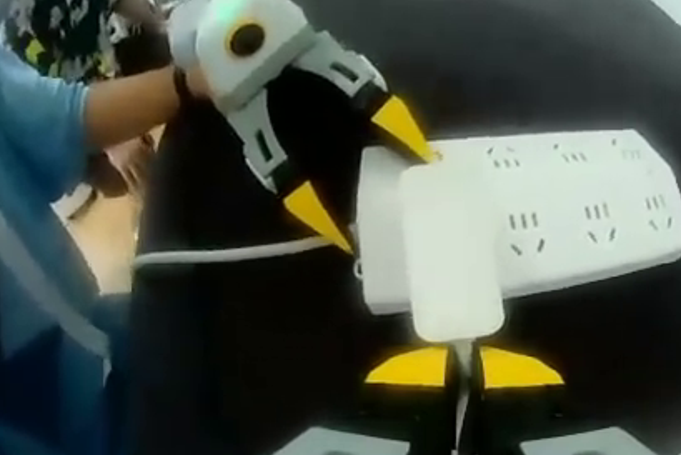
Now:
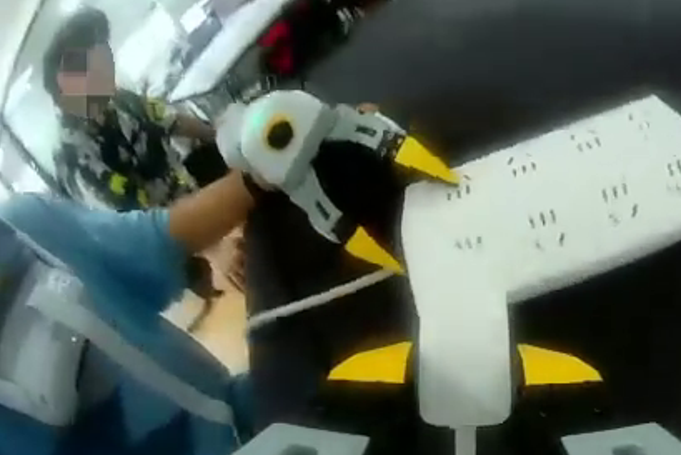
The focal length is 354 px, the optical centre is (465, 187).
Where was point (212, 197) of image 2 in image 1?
[139, 87]
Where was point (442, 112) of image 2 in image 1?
[420, 78]
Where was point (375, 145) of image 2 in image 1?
[352, 92]
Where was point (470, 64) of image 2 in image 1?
[461, 39]
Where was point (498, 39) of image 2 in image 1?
[496, 26]
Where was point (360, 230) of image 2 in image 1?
[306, 186]
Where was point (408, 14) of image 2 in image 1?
out of view
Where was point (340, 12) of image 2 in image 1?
out of view
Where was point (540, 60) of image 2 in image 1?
[535, 63]
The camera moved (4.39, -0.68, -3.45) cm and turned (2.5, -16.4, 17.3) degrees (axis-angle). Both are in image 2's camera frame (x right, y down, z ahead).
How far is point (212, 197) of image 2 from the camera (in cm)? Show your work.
In image 1: (139, 87)
Lens distortion: too large to triangulate
Estimated depth ≈ 34.5 cm
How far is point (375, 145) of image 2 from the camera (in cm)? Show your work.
In image 1: (352, 92)
Lens distortion: too large to triangulate
Estimated depth ≈ 25.1 cm
